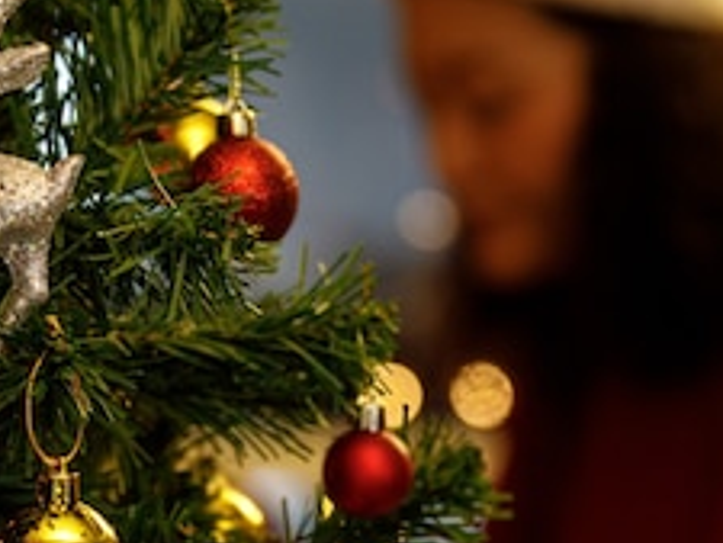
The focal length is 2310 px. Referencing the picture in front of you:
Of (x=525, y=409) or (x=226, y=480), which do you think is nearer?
(x=226, y=480)

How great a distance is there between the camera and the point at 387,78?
3.37m

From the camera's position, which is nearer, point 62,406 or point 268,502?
point 62,406

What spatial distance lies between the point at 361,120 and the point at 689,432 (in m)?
1.91

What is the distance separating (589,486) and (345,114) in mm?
1866

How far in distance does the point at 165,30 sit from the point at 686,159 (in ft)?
2.78

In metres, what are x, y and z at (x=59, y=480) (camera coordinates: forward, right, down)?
(0.65, -0.08, 0.06)

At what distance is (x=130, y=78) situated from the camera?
71 cm

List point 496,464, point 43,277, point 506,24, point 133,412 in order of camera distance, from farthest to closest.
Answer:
point 496,464, point 506,24, point 133,412, point 43,277

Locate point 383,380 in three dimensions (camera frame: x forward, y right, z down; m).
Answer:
(0.72, 0.01, 0.03)

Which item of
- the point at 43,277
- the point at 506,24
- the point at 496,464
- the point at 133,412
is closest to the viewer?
the point at 43,277

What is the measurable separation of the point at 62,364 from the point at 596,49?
95 cm

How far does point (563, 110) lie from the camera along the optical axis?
1.53 meters

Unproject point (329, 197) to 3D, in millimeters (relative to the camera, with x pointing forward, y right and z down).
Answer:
(3392, -47, -109)

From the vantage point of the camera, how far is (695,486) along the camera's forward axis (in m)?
1.51

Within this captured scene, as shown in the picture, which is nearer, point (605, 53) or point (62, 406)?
point (62, 406)

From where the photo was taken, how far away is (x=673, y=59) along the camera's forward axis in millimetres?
1517

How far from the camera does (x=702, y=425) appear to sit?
1.52 m

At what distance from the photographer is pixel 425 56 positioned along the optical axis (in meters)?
1.54

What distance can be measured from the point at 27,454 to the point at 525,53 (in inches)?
35.1

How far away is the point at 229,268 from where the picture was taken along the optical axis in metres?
0.68

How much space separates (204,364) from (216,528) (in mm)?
101

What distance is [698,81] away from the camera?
152cm
